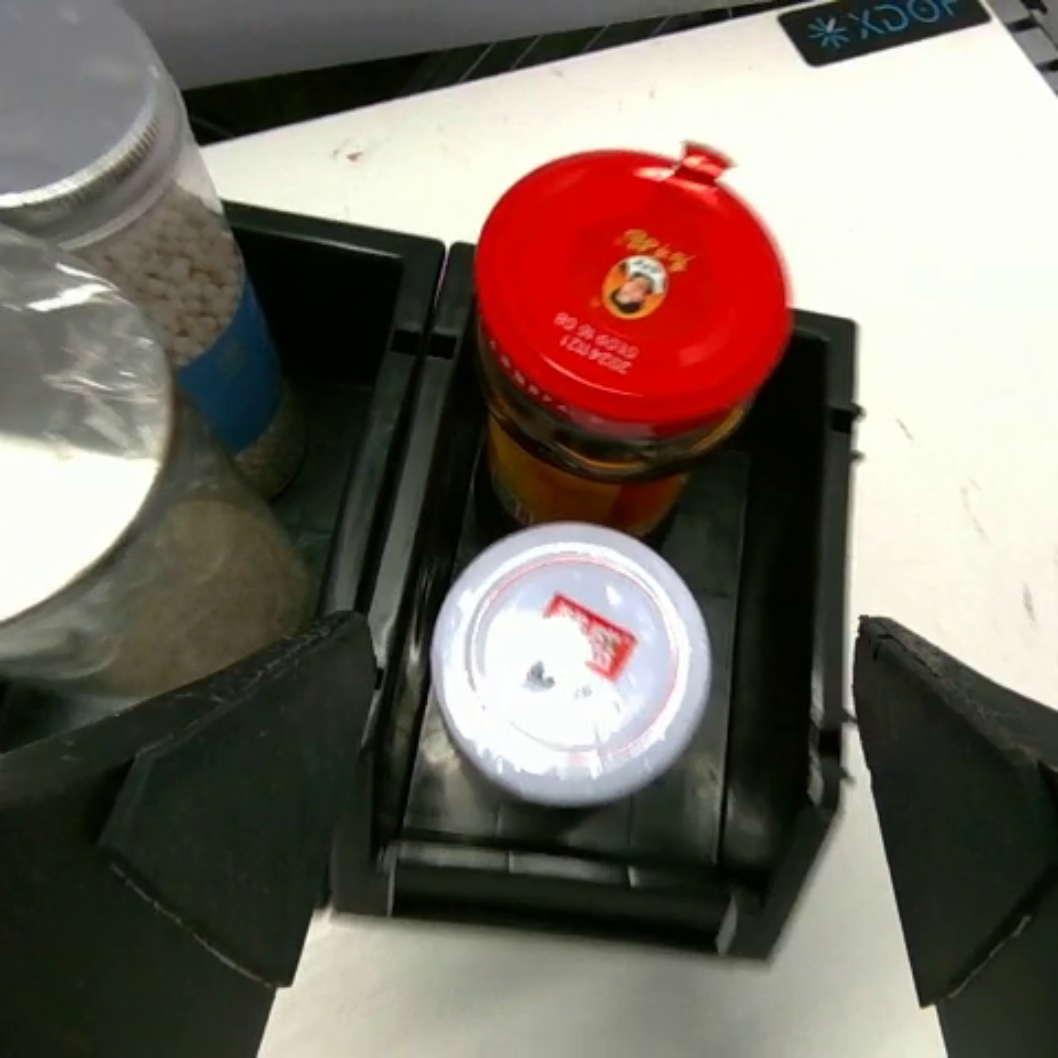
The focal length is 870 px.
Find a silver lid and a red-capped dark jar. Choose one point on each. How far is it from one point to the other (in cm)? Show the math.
Silver lid: pixel (571, 649), depth ≈ 18.8 cm
Red-capped dark jar: pixel (629, 281), depth ≈ 17.4 cm
Offset across the image ≈ 7.7 cm
Depth offset = 18.8 - 17.4 = 1.4 cm
Straight-line distance = √(offset across the image² + depth offset²) = √(7.7² + 1.4²) = 7.8 cm
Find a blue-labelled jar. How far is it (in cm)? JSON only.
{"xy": [76, 153], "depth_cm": 15.1}
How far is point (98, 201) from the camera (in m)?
0.154
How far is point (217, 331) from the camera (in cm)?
20.5
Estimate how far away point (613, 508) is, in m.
0.217
